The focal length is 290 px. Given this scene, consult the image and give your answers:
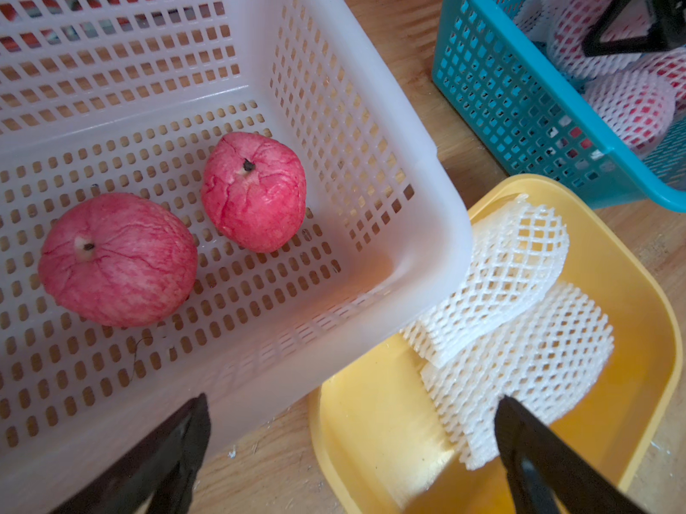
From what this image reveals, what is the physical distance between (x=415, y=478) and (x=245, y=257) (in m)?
0.19

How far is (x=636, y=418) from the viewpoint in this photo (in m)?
0.17

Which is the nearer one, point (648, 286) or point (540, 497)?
point (540, 497)

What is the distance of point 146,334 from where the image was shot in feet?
0.65

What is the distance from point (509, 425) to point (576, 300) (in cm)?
17.5

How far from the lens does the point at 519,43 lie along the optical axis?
197 mm

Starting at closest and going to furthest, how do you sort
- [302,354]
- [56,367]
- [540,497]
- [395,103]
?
[540,497] → [302,354] → [395,103] → [56,367]

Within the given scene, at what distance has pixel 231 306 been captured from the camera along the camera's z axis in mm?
210

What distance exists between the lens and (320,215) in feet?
0.78

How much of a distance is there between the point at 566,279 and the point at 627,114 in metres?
0.14

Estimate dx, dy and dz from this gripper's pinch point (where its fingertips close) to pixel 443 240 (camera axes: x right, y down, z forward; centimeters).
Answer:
(4.6, -5.6, 4.3)

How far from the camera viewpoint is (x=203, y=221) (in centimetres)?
22.3

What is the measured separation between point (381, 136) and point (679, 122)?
35.5 cm

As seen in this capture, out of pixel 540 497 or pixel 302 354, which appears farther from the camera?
pixel 302 354

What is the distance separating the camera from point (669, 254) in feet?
0.97

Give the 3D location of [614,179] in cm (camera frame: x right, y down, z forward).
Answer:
(19.2, -5.1, 19.6)

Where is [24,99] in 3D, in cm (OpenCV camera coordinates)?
(-21.3, -9.9, 19.7)

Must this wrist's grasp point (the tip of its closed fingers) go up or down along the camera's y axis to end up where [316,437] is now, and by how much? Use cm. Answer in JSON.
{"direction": "down", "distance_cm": 3.3}

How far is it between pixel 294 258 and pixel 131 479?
16.7cm

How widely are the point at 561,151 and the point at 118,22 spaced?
328mm

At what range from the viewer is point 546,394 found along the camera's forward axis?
183mm

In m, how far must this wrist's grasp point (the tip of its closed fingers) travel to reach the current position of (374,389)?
0.12

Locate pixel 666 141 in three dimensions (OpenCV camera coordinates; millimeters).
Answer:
(316, -106, 267)

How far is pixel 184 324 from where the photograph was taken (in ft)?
0.66

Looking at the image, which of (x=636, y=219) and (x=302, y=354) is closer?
(x=302, y=354)

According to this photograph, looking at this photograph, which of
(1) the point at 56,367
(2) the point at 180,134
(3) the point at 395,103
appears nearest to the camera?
(3) the point at 395,103

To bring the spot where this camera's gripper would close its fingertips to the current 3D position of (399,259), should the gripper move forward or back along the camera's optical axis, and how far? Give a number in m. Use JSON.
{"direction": "forward", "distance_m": 0.077}
